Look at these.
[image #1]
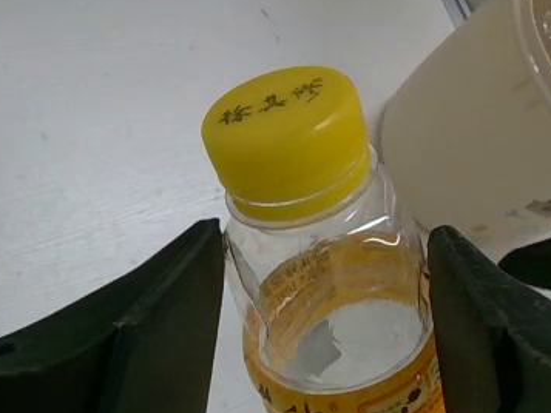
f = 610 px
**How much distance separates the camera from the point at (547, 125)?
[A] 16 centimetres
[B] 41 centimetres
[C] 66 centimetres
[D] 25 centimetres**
B

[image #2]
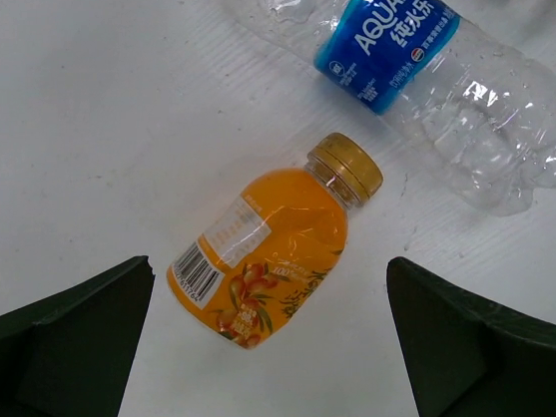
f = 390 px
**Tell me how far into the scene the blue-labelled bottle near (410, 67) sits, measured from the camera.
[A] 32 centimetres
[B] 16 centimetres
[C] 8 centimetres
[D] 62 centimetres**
B

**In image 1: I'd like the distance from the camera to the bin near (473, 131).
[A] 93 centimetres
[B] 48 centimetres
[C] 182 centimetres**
B

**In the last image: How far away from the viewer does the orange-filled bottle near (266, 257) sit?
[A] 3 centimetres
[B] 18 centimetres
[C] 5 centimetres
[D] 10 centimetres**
B

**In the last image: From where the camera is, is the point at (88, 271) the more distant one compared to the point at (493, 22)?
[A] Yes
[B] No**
A

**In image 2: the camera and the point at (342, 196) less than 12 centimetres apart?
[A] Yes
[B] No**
B

